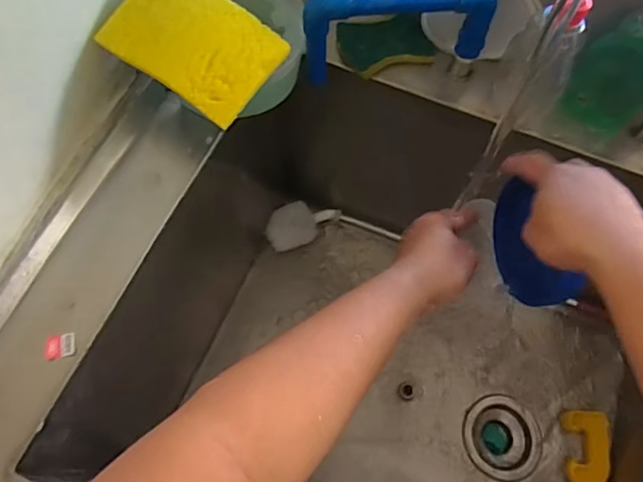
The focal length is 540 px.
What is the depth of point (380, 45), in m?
0.577
